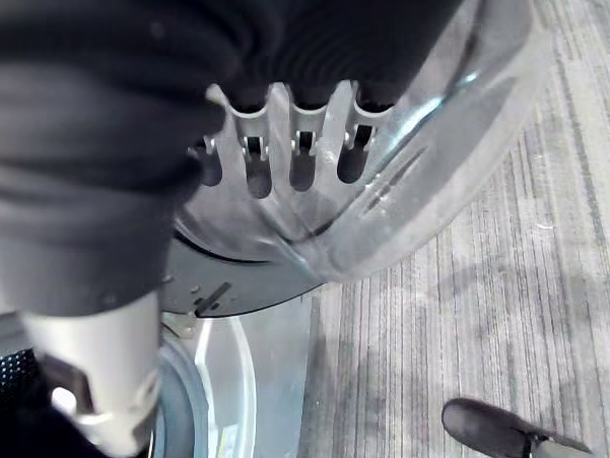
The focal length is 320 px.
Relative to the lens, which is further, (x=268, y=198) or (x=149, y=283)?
(x=268, y=198)

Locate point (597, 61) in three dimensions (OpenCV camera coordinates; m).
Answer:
(0.661, -0.378, 0.752)

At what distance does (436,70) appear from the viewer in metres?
0.247

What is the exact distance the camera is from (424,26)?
8.0cm

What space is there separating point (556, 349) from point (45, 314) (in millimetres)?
709

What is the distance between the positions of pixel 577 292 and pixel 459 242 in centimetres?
21.0

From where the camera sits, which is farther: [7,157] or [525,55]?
[525,55]

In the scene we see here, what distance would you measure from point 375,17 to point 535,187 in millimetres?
744

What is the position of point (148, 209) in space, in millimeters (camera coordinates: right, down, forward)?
(-31, -4, 63)

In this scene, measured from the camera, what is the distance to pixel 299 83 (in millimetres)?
89

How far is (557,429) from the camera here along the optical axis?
1.636 feet

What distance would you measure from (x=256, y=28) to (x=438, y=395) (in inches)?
25.55

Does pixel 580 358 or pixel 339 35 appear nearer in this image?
pixel 339 35

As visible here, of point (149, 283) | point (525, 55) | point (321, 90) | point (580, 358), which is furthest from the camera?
point (580, 358)

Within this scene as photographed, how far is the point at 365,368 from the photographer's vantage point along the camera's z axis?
609mm

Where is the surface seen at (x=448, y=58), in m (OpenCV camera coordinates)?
(0.104, -0.124, 0.245)

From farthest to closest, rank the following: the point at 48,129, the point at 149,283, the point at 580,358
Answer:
the point at 580,358 > the point at 149,283 > the point at 48,129

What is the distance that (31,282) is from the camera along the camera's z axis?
2.39 inches

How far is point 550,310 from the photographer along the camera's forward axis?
0.568 metres

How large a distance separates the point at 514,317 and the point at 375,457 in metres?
0.358

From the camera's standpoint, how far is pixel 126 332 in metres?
0.075

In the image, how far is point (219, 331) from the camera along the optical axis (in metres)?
0.466

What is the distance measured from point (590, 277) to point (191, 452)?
0.702 meters
